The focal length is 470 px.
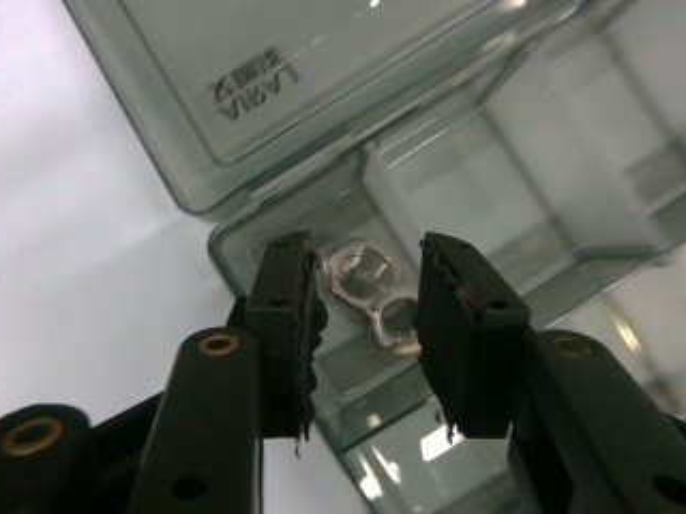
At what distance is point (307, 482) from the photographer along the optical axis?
0.15 meters

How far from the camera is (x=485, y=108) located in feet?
0.51

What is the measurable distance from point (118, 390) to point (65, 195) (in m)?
0.07

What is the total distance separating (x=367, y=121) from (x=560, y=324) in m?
0.09

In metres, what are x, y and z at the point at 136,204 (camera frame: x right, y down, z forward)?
(-0.070, -0.018, 0.153)

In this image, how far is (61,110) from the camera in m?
0.15

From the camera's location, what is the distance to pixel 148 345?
0.501 feet

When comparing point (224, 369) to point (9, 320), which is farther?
point (9, 320)

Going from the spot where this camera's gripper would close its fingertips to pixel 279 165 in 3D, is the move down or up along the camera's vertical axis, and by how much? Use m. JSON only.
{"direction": "up", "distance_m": 0.031}

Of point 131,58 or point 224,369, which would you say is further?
point 131,58

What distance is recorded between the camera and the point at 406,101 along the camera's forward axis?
130 mm

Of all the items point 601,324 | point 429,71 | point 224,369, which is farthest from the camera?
point 601,324

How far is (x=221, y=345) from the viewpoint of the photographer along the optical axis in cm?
7.6

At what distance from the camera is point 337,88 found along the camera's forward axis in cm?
13.7

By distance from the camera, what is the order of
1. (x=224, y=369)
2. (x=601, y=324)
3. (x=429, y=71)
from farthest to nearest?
(x=601, y=324) > (x=429, y=71) > (x=224, y=369)

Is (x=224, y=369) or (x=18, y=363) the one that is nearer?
(x=224, y=369)

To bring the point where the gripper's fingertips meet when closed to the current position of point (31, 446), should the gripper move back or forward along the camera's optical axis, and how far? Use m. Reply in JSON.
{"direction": "back", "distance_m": 0.057}

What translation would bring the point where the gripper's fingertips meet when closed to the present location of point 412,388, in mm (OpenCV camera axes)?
(16, 34, 29)

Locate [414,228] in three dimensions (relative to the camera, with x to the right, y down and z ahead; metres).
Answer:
(0.024, -0.010, 0.155)

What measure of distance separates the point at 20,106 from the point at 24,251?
0.05 meters

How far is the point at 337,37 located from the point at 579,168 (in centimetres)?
8.6

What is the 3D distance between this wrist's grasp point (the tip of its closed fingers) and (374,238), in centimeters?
4.3

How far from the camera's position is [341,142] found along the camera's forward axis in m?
0.12

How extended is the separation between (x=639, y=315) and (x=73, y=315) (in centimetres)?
18.8

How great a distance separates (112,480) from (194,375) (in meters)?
0.02

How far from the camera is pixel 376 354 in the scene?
0.505 ft

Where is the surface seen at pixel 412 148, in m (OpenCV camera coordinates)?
(0.023, -0.036, 0.155)
